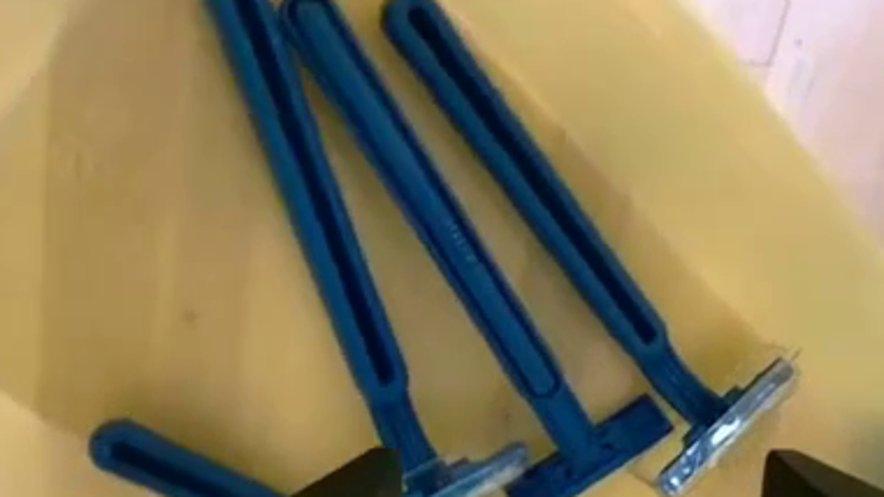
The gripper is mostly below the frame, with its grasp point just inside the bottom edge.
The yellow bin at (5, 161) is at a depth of 5.1 inches.
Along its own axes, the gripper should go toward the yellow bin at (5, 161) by 3.9 inches to the left and 1.6 inches up.
